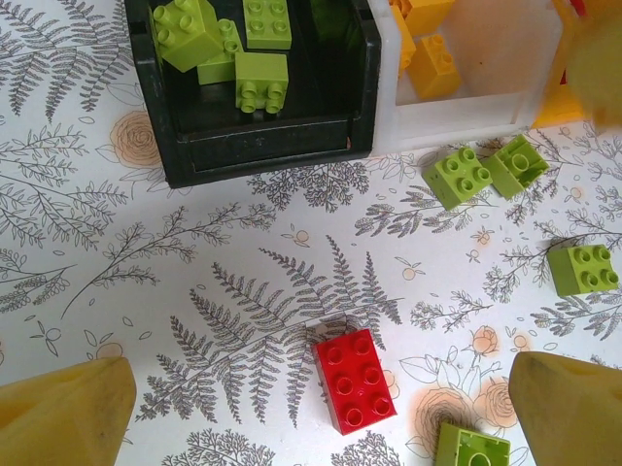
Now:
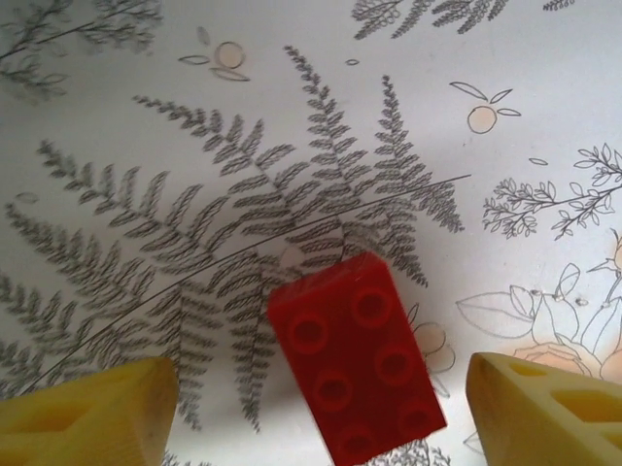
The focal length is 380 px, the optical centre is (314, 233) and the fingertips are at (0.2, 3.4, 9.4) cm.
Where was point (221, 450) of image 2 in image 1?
[273, 438]
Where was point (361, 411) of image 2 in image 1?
[356, 399]
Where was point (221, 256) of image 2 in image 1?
[288, 325]
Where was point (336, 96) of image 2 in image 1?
[346, 257]
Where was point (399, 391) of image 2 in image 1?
[375, 391]
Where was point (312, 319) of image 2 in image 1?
[338, 348]
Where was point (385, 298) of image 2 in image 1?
[369, 343]
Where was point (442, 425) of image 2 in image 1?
[396, 414]
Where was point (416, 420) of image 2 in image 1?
[382, 409]
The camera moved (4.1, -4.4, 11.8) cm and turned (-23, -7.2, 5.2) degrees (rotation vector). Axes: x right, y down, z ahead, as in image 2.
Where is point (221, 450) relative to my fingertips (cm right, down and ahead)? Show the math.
Match in image 1: (273, 438)
Lens distortion: small
With the camera's turn undone = (273, 438) rotated by (23, 7.2, -5.2) degrees = (333, 269)
Disparity in y = 269 - 450 = -181 px
Pixels from centre = 269 - 233 = 36 px
Depth = (focal length × move down - pixels from centre × move ahead) / disparity = (380 × (-4.4) - 36 × 11.8) / (-181) = (-1672 - 424.8) / (-181) = -2096.8 / (-181) = 11.6 cm
Right of the camera = (x - centre x) × depth / focal length = (221 - 314) × 11.6 / 380 = -2.8 cm
Down from the camera = (y - centre y) × depth / focal length = (450 - 233) × 11.6 / 380 = 6.6 cm
From the fingertips = (right, down, depth) - fingertips = (-2.8, 6.6, 11.6) - (0.2, 3.4, 9.4) = (-3.0, 3.2, 2.2) cm
If I closed now, would that point be between the fingertips? no
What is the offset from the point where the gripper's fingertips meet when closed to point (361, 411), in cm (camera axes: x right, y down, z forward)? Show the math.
Match in image 1: (356, 399)
Lens distortion: small
With the camera's turn undone = (356, 399) rotated by (23, 7.2, -5.2) degrees = (408, 233)
Disparity in y = 233 - 411 = -178 px
Pixels from centre = 233 - 233 = 0 px
Depth = (focal length × move down - pixels from centre × move ahead) / disparity = (380 × (-4.4) - 0 × 11.8) / (-178) = (-1672 - 0) / (-178) = -1672 / (-178) = 9.4 cm
Right of the camera = (x - centre x) × depth / focal length = (361 - 314) × 9.4 / 380 = 1.2 cm
Down from the camera = (y - centre y) × depth / focal length = (411 - 233) × 9.4 / 380 = 4.4 cm
From the fingertips = (right, down, depth) - fingertips = (1.2, 4.4, 9.4) - (0.2, 3.4, 9.4) = (1.0, 1.0, 0.0) cm
If I closed now, would that point be between the fingertips? yes
